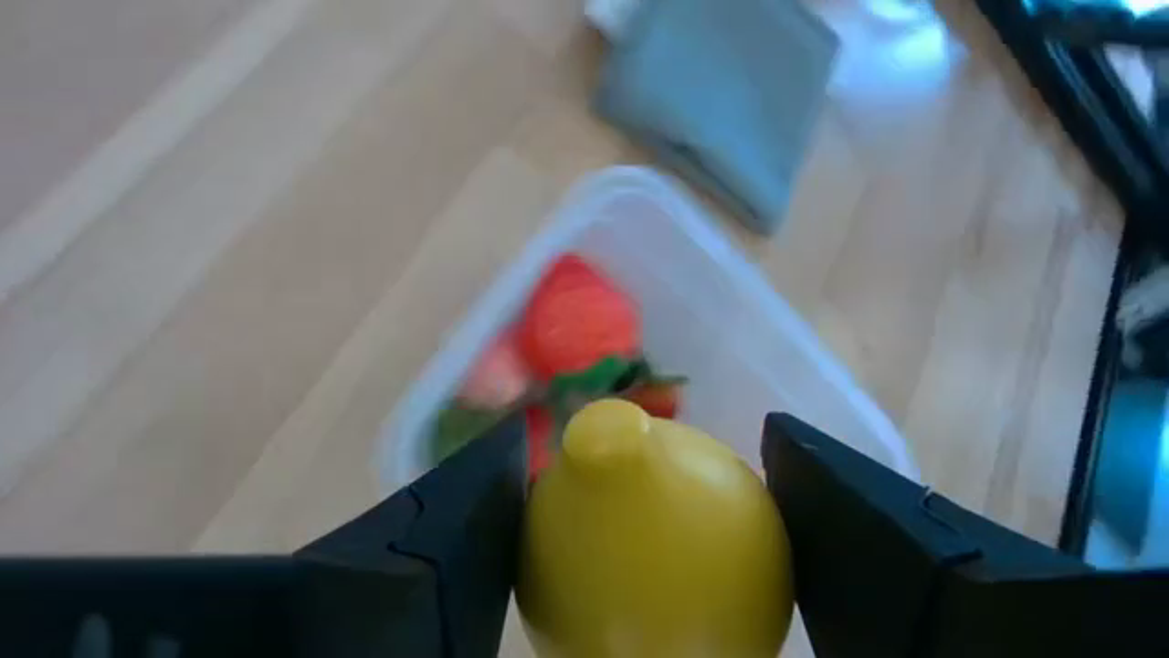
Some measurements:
Weighing the strawberry near (578, 328) against the yellow lemon for camera distance, the nearer is the yellow lemon.
The width across the strawberry near (578, 328) works out to 4 centimetres.
